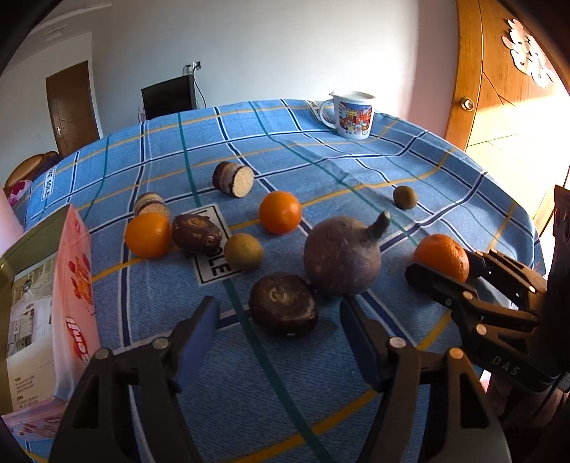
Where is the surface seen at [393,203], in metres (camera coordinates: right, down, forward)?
(0.125, -0.043, 0.212)

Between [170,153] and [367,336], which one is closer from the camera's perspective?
[367,336]

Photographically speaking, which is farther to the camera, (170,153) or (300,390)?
(170,153)

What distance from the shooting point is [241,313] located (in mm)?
124

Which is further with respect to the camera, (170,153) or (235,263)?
(170,153)

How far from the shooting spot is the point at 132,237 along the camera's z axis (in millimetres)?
137

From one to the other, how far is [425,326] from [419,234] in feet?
0.308

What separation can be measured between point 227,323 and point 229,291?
2.3 centimetres

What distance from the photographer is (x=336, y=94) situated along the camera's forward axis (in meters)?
0.355

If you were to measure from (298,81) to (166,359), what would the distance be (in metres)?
1.354

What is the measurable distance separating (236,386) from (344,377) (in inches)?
2.22

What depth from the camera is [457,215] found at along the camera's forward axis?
206mm

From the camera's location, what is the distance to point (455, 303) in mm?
94

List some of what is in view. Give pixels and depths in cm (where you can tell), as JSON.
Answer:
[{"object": "printed mug", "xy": [352, 115], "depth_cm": 36.1}, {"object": "stem", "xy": [378, 226], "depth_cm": 10.4}, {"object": "open pink tin", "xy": [43, 303]}, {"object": "small tan fruit", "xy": [243, 251], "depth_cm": 13.8}, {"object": "dark brown round fruit", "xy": [283, 303], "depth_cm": 10.7}]

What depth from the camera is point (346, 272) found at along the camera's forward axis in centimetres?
11.0

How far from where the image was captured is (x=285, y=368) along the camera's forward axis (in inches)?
3.96

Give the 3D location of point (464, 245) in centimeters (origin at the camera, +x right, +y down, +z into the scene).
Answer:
(19.9, 0.2, 17.1)

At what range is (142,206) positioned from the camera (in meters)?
0.157
